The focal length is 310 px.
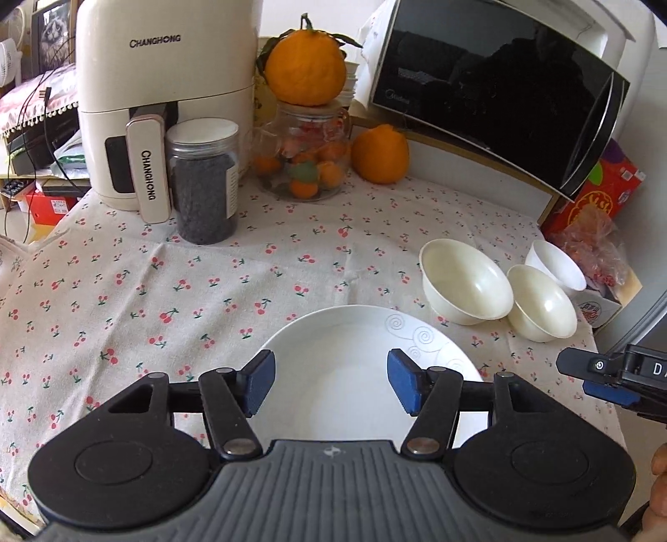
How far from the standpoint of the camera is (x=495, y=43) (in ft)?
1.054

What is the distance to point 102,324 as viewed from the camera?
22.0 centimetres

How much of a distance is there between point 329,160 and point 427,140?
23.2cm

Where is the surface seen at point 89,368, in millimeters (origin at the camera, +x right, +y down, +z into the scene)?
(-198, 70, 190)

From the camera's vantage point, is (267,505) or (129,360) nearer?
(267,505)

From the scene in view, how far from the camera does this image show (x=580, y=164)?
432 mm

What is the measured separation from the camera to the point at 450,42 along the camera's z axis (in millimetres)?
337

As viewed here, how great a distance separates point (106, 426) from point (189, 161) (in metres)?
0.248

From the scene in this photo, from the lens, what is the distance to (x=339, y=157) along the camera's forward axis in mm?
399

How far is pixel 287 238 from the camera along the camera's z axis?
0.343 m

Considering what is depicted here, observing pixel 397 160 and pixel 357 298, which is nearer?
pixel 357 298

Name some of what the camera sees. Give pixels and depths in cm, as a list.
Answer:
- orange (307, 66): 27.0 cm
- white Changhong appliance (167, 96): 23.7 cm
- white plate (354, 375): 22.6 cm
- black microwave (500, 87): 37.7 cm
- dark-filled jar (204, 183): 26.4 cm

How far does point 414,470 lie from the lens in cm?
5.2

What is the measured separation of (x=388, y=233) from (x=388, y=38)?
30.2 cm

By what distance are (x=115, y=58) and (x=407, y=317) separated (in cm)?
36.6

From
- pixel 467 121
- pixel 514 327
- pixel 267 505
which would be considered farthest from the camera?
pixel 467 121

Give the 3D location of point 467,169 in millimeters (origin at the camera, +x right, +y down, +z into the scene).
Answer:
(266, -219, 531)

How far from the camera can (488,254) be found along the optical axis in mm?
417
